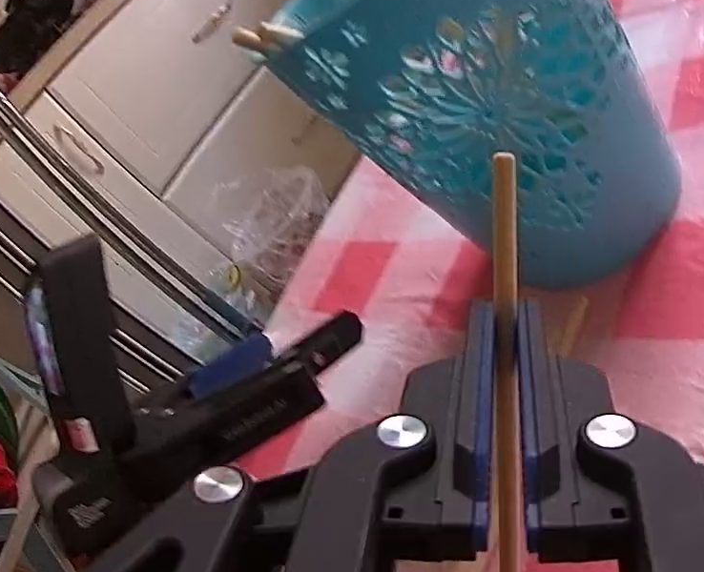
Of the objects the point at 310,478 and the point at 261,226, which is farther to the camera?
the point at 261,226

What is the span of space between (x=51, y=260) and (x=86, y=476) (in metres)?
0.077

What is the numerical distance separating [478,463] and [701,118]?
23.9 cm

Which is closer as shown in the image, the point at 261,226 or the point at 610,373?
the point at 610,373

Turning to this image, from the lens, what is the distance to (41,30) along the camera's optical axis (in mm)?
1145

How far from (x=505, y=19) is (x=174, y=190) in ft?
3.688

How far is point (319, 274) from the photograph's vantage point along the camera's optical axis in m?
0.411

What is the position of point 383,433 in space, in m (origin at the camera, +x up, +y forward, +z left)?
(-0.021, 0.084, -0.004)

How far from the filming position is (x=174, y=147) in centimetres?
119.0

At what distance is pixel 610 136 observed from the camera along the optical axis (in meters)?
0.191

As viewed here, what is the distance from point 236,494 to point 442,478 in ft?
0.093

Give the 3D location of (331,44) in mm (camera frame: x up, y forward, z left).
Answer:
(71, 165, 8)

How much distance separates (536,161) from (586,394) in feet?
0.402

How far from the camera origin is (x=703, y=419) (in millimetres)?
166

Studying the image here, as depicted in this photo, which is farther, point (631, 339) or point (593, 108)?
point (631, 339)

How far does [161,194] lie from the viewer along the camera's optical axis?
1183 millimetres

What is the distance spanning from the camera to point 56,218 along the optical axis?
105.6cm

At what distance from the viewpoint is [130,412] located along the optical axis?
0.691 ft

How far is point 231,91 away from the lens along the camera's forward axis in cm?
126.3

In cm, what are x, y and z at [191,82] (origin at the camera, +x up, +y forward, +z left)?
(42.2, 120.7, 37.0)

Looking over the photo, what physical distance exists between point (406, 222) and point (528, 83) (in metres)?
0.204

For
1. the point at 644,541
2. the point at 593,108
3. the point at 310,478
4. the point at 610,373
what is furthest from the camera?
the point at 610,373

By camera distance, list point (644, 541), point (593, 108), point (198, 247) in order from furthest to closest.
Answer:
point (198, 247)
point (593, 108)
point (644, 541)
